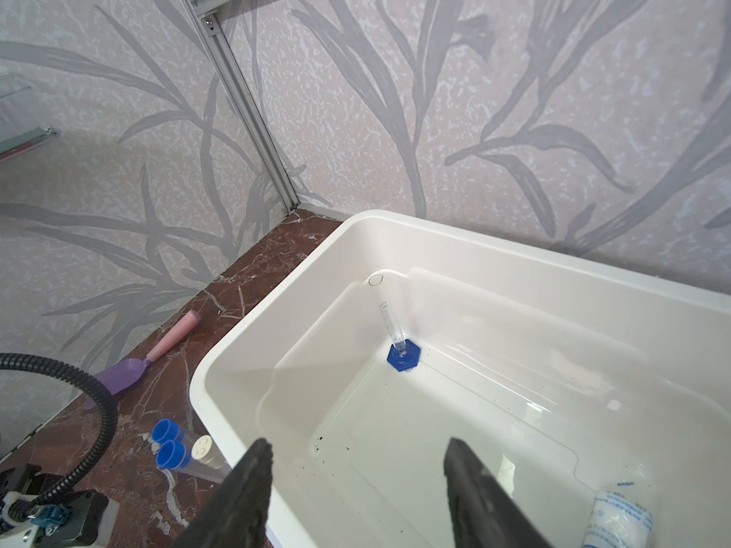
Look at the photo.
The actual distance between the bin near (544, 265) and point (529, 327) is close to 7 cm.
Between the bin near (544, 265) and point (292, 74), the one that comes first in depth is the bin near (544, 265).
Measured point to point, point (314, 429) and point (569, 455) are 26 cm apart.
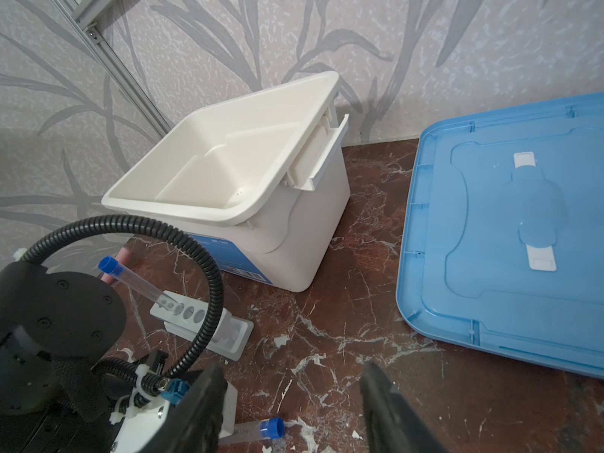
The actual distance between the lid near (523, 234) and point (306, 375) is close to 27 cm.
Between the lid near (523, 234) and point (198, 393), the one that comes first in depth is point (198, 393).
Measured point to point, point (443, 59) and point (473, 291) are 33 cm apart.
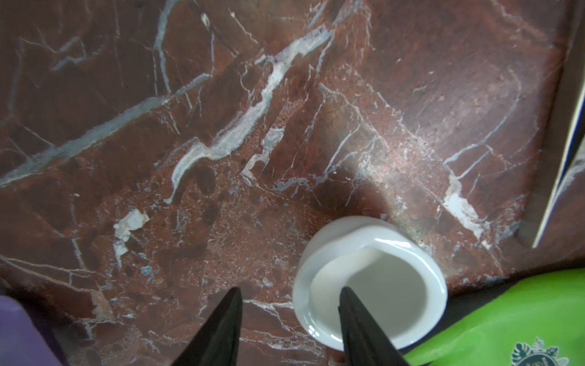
The actual distance between point (62, 246) and the green glove near (506, 316) is close to 30 cm.
Between point (62, 246) and the table near (285, 127), the one that comes first in depth is the table near (285, 127).
Measured point to point, the table near (285, 127) and point (528, 159) are 12 cm apart.
